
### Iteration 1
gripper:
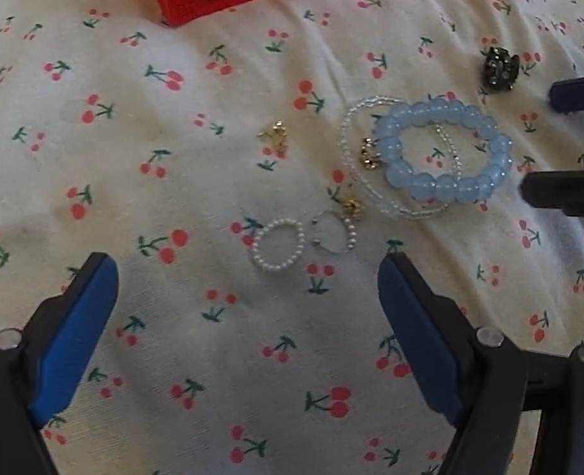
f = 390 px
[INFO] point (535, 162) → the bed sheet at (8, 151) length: 255 mm

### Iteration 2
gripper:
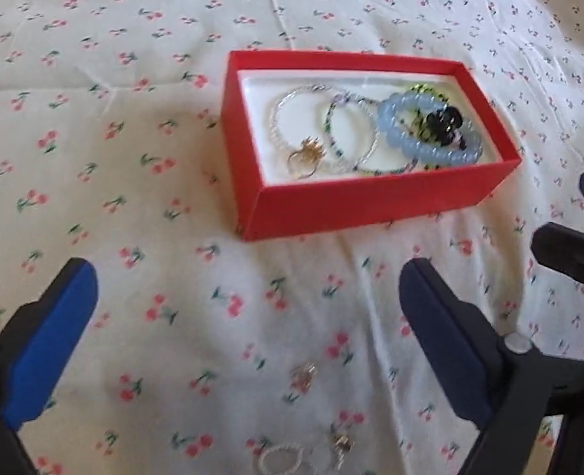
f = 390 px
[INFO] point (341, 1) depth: 324 mm
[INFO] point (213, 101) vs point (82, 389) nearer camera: point (82, 389)
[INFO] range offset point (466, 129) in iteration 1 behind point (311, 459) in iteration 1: 45 mm
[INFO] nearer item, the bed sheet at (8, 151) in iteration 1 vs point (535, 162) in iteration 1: the bed sheet at (8, 151) in iteration 1
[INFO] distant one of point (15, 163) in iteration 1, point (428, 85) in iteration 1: point (428, 85) in iteration 1
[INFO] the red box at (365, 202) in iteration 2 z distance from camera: 204 mm
